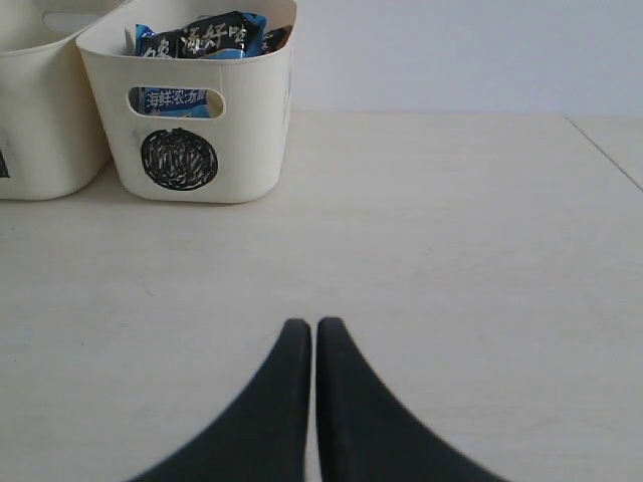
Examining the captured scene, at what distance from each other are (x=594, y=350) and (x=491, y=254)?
0.111 m

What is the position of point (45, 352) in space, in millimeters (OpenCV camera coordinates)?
(-181, 88, 331)

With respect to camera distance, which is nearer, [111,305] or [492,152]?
[111,305]

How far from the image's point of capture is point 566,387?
0.320 m

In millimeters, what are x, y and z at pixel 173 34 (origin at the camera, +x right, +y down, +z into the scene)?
(-140, -177, 476)

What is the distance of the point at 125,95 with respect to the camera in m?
0.407

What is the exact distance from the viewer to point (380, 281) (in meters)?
0.395

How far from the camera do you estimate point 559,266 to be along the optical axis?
41.6 cm

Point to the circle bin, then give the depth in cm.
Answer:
[252, 121], 42.9 cm

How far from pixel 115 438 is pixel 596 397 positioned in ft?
0.957

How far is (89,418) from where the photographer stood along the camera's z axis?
29.4cm

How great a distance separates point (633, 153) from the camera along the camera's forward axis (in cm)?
59.0

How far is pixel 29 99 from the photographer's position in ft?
1.341

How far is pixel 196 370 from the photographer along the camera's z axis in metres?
0.323

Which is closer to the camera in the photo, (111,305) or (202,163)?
(111,305)

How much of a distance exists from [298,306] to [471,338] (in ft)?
0.412

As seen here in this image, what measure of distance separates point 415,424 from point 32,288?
0.384m

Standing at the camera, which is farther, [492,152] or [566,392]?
[492,152]
